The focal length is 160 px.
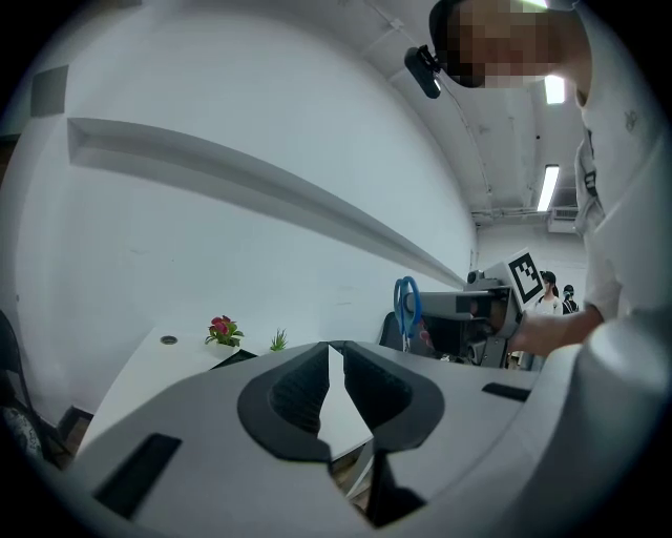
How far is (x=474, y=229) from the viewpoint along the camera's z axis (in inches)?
123.13

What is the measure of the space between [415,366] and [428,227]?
4.998 ft

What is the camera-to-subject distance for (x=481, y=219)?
3.047m

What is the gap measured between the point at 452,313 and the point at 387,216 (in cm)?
85.2

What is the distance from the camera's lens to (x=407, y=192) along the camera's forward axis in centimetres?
105.2

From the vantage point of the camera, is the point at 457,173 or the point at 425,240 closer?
the point at 425,240

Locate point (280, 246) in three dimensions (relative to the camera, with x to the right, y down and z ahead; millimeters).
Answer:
(-250, -94, 692)

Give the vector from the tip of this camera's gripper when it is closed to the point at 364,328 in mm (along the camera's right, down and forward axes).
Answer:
(198, 386, 974)

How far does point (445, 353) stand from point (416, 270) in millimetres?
1397

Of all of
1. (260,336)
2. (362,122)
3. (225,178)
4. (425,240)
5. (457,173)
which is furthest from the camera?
(457,173)

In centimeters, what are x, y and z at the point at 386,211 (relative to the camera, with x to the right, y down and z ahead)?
(30.4, -33.3, 89.7)

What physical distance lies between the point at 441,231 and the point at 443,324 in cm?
175.4

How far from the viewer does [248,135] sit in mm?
428

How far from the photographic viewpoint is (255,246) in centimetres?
62.8

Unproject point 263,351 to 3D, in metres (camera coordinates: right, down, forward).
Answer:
(-0.315, 0.364, 0.602)

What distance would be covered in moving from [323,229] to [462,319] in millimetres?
741

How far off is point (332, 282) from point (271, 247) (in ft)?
1.237

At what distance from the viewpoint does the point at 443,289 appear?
201.3 centimetres

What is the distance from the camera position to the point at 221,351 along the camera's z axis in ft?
1.401

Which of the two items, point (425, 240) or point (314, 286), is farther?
point (425, 240)

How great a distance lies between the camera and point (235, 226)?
1.877 ft

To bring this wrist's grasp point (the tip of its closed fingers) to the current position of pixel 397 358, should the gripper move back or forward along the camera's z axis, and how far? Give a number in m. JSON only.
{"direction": "back", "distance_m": 0.032}

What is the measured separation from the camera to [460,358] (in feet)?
0.538

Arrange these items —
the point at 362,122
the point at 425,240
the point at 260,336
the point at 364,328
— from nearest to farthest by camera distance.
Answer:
the point at 260,336
the point at 362,122
the point at 364,328
the point at 425,240

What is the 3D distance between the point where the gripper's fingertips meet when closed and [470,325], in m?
0.168

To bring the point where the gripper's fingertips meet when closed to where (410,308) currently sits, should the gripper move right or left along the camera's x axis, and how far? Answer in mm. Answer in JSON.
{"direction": "right", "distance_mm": 83}

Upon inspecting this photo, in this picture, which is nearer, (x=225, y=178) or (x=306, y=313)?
(x=225, y=178)
